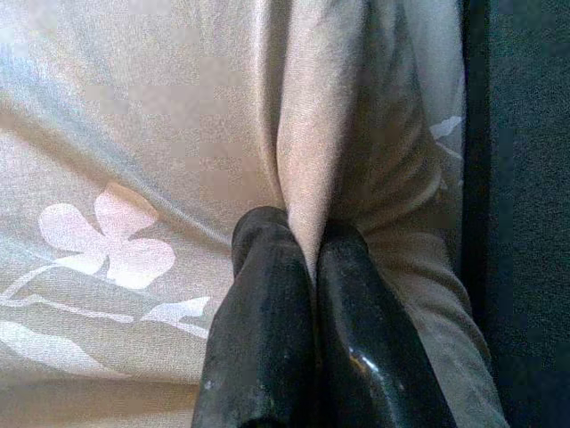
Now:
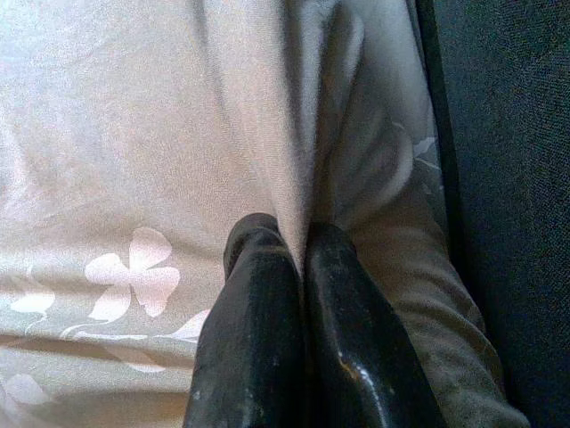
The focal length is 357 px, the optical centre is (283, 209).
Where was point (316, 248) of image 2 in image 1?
on the gripper
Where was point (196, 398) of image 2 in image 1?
on the gripper
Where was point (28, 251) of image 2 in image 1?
out of view
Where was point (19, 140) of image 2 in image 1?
out of view
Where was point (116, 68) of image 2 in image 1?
out of view
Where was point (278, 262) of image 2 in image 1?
on the gripper
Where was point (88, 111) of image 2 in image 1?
out of view
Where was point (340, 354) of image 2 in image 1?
on the gripper
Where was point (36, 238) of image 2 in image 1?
out of view
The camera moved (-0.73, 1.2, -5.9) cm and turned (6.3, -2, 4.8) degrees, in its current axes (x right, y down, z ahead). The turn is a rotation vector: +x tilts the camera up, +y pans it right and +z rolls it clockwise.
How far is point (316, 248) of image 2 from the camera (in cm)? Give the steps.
Same point in image 1: it moves with the camera, so can't triangulate
Depth by eye ≈ 7.5 cm
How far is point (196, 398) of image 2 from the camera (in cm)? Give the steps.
Same point in image 1: it moves with the camera, so can't triangulate
Depth by eye ≈ 5.5 cm
